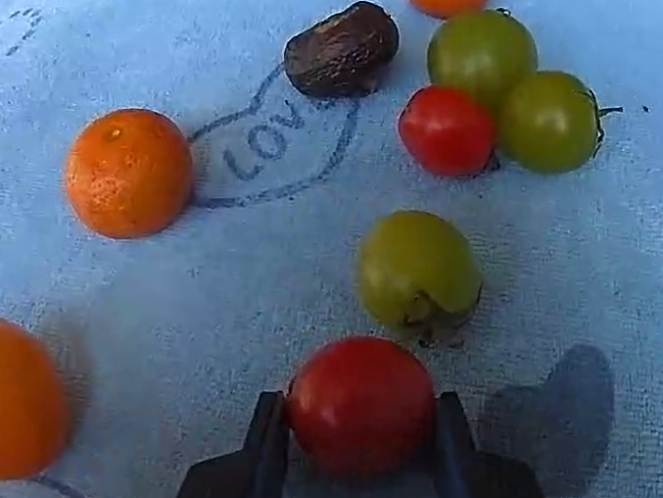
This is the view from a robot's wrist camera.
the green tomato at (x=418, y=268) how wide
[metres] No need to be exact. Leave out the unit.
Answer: 0.03
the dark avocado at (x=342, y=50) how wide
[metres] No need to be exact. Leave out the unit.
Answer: 0.04
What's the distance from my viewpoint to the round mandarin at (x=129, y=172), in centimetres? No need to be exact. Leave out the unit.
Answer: 16
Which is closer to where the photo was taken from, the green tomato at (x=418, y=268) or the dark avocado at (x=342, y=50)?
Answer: green tomato
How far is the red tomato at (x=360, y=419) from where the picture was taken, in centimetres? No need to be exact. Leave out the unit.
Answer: 11
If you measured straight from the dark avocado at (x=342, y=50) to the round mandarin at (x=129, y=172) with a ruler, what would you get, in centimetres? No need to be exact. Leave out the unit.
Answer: 8
